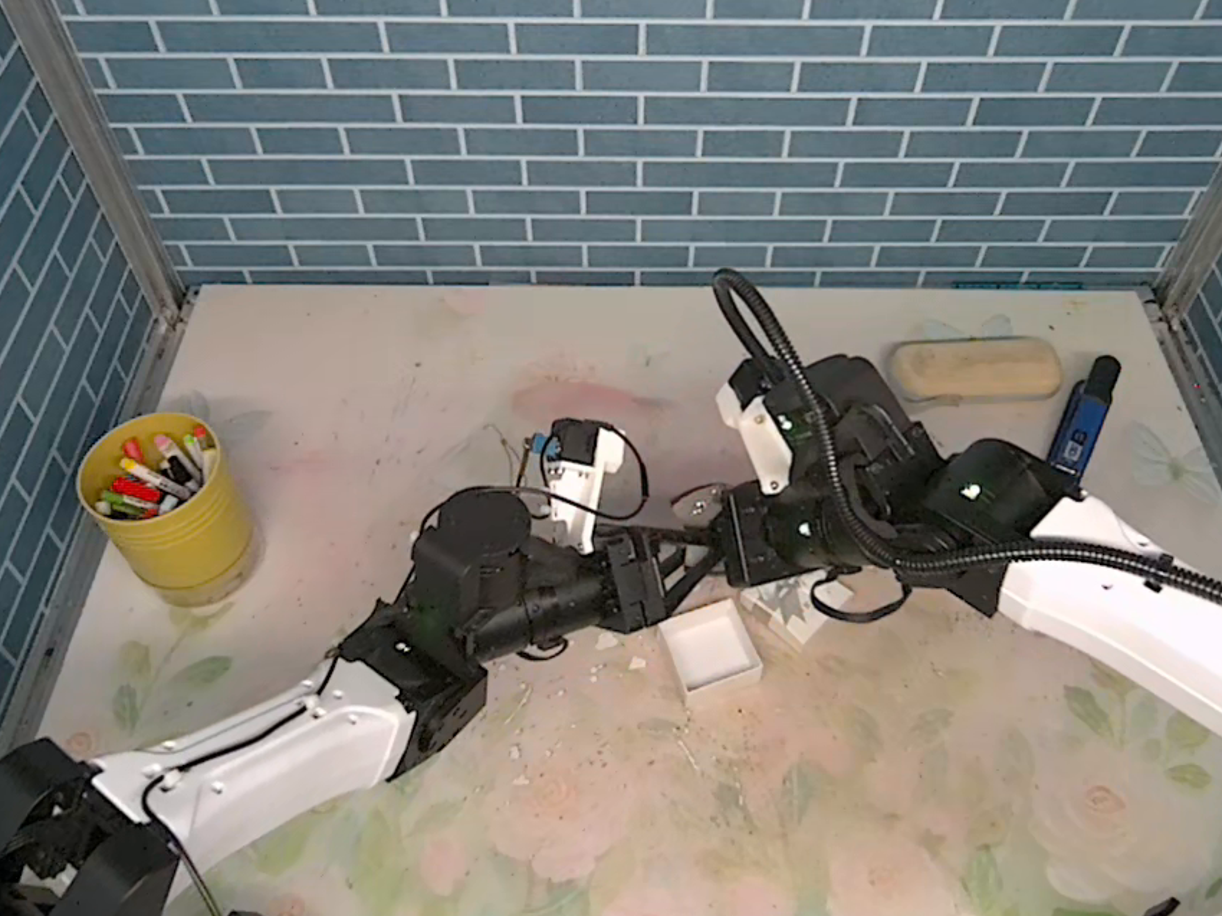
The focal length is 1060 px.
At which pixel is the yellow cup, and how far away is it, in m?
(200, 550), 0.895 m
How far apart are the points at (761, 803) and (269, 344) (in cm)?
72.7
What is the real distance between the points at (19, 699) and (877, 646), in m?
0.79
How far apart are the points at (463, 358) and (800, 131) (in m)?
0.44
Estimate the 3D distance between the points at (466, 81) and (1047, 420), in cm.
69.9
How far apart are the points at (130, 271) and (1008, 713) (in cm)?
103.0
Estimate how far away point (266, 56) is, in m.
1.03
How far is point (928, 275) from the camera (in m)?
1.27
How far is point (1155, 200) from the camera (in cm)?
117.9
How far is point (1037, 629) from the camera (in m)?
0.54
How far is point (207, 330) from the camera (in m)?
1.21
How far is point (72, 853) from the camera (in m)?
0.47
